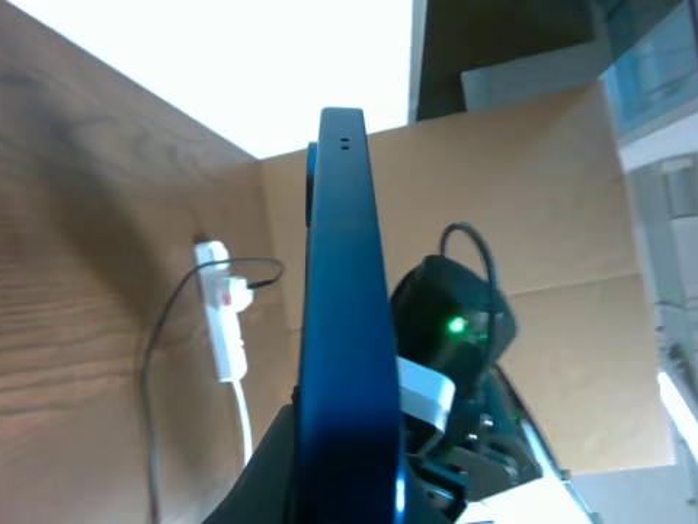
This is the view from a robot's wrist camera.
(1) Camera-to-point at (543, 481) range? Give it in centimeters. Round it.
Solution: 32
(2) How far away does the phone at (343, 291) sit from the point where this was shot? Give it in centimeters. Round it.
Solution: 8
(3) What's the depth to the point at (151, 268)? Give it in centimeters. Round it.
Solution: 55
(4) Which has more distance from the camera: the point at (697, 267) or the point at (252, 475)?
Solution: point at (697, 267)
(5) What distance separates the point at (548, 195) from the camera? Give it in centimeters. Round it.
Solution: 99
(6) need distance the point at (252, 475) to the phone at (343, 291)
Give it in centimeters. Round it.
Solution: 3
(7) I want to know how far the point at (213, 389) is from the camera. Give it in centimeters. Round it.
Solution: 66
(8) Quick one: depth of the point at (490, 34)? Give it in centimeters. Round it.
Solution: 272
